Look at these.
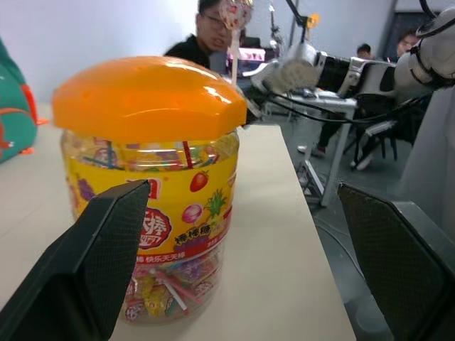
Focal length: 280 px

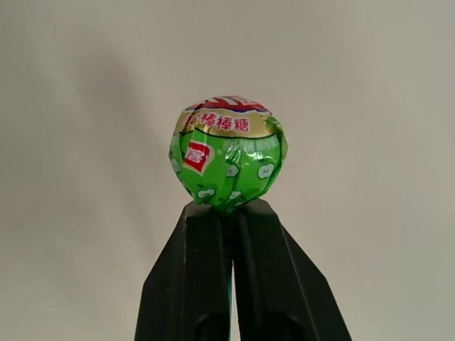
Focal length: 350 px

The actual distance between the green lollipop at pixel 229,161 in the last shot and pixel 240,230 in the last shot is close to 0.015 metres.
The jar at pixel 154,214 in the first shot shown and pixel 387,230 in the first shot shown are 0.125 metres apart.
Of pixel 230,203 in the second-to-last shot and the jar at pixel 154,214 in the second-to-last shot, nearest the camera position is the jar at pixel 154,214 in the second-to-last shot.
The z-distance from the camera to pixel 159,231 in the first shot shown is 0.171 metres.
